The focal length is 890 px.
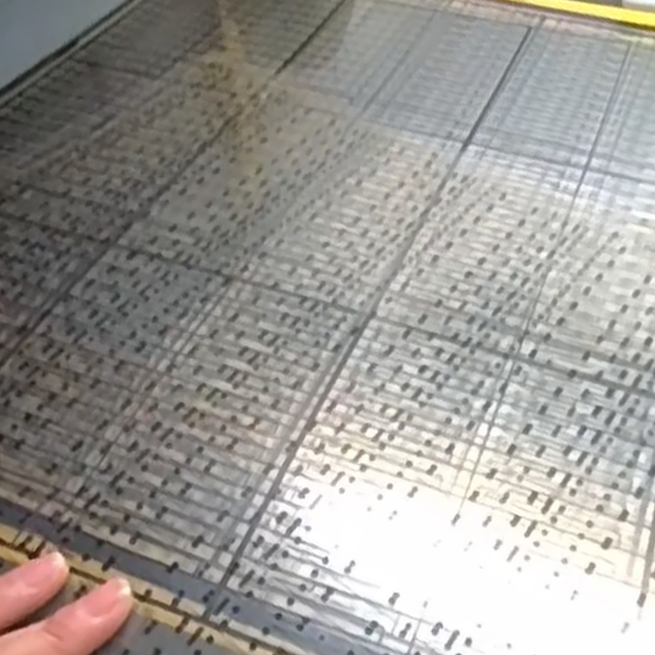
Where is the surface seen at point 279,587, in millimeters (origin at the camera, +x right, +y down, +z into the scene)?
(-14, 80, 283)

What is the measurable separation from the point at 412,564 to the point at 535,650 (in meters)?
0.044

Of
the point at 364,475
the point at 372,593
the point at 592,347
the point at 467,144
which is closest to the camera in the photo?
the point at 372,593

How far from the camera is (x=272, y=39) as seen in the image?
0.537m

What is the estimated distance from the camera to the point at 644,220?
0.400 m

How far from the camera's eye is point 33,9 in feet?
1.918

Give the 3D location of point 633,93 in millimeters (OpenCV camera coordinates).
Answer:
(171, -130, 480)

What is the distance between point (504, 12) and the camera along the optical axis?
0.550 meters

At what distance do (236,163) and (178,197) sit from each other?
3.6 cm

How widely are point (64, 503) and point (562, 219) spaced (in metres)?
0.242

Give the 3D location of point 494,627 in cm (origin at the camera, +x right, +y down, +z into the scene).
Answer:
(5.0, 8.8, 26.8)

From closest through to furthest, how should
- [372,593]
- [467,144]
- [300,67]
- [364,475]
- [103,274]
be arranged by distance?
[372,593]
[364,475]
[103,274]
[467,144]
[300,67]

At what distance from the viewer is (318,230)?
402mm

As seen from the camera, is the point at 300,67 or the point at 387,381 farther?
the point at 300,67

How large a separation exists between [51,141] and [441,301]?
0.748 ft

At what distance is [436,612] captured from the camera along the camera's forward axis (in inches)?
10.76

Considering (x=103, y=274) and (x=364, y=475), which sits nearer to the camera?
(x=364, y=475)

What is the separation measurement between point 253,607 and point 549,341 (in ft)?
0.497

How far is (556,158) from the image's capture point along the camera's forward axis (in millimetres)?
437

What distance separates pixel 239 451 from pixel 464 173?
190mm

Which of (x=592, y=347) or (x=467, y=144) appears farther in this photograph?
(x=467, y=144)

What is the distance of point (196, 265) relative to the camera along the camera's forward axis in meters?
0.386

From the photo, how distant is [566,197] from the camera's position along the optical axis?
0.414 meters
